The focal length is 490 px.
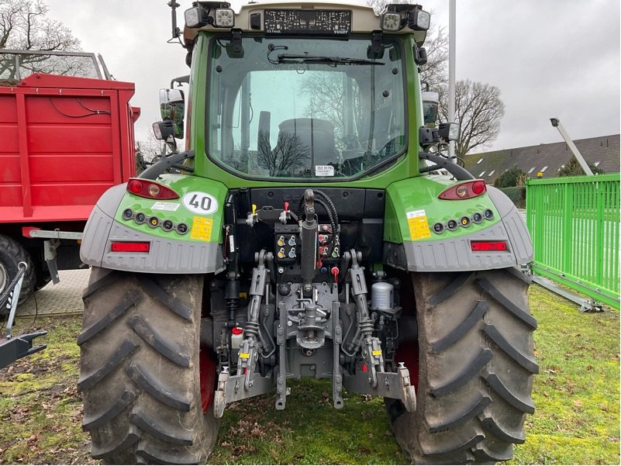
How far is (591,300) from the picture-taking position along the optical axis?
6.91 m

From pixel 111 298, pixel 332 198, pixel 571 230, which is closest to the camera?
pixel 111 298

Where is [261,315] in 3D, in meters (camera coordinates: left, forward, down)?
(0.29, 2.96, 0.49)

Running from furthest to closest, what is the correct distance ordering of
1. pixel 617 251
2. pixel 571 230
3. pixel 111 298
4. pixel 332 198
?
pixel 571 230 > pixel 617 251 > pixel 332 198 > pixel 111 298

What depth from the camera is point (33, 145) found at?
6.30 meters

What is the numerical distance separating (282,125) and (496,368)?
6.09 ft

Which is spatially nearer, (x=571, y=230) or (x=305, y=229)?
(x=305, y=229)

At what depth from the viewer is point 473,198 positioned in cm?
269

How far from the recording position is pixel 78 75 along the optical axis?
7574mm

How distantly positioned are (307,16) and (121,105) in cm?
434

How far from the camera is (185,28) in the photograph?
3182 millimetres

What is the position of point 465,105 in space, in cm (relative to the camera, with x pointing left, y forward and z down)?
(-1106, 3509, -912)

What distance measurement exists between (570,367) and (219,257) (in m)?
3.74

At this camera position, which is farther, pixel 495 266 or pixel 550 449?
pixel 550 449

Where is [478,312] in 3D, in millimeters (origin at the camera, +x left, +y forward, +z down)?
(-854, 2496, 401)

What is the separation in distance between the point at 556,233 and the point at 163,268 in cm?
718

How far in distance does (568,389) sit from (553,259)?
4287 mm

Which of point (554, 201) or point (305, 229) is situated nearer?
point (305, 229)

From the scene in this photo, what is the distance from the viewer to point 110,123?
6.54 m

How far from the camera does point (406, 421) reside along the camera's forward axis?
9.71 ft

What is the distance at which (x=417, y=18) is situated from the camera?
9.74 ft

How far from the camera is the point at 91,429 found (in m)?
2.40

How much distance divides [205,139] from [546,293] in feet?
22.7
